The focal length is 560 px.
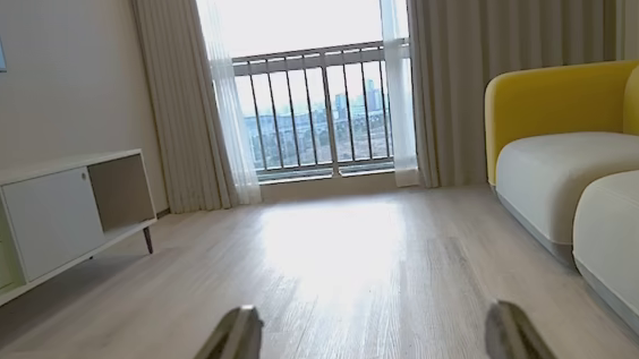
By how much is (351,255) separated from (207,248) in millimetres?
769

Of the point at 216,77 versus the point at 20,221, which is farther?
the point at 216,77

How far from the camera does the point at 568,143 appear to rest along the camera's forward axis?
2.053 meters

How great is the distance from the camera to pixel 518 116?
263.0cm

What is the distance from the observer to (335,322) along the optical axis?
62.67 inches

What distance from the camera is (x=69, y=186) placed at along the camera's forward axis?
2054 mm

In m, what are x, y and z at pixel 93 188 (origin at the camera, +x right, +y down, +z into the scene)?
(-0.869, 0.043, 2.267)

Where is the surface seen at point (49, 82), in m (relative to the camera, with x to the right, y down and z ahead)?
(-1.180, -0.420, 2.619)

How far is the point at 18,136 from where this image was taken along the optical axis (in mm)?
2369

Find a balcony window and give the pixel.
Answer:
[314,49]

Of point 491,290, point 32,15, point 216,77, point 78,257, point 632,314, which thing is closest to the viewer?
point 632,314

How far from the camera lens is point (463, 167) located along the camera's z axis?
3474 mm

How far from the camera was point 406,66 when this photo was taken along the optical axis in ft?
11.596

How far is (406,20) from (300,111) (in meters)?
0.863

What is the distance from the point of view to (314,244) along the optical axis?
8.095 feet

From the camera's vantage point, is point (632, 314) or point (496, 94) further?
point (496, 94)

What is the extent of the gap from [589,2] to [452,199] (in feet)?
4.773

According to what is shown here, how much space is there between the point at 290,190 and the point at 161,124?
34.83 inches
